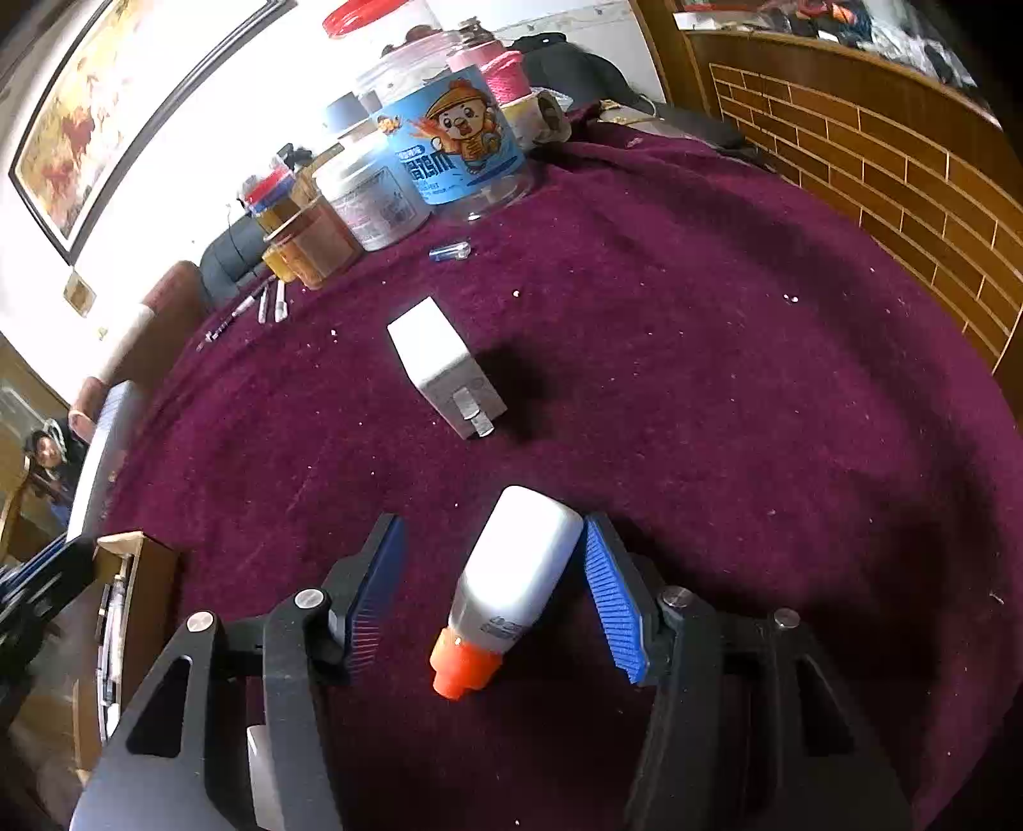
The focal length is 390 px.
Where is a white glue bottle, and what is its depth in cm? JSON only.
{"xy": [518, 569], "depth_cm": 10.3}
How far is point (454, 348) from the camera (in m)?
0.139
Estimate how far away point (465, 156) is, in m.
0.250
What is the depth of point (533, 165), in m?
0.284
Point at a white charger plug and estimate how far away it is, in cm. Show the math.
Pixel: (442, 371)
Edge pixels: (418, 391), (472, 355)
Apparent span = sqrt((472 - 418)**2 + (391 - 355)**2) = 65 px
Physical span ~ 2.3 cm
Depth = focal length * physical span / apparent span = 390 * 2.3 / 65 = 13.8 cm
